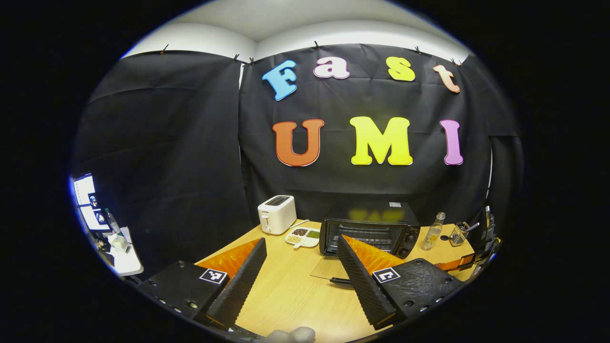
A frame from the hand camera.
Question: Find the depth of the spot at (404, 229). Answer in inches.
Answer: 13.7 inches

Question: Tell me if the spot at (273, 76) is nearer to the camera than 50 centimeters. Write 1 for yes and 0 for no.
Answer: 0

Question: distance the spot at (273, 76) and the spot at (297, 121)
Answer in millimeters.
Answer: 445 millimeters

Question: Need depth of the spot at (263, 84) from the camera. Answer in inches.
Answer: 33.8 inches

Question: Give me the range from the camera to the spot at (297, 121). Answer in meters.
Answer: 0.823 meters

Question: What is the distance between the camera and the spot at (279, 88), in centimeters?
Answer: 82.7 centimeters

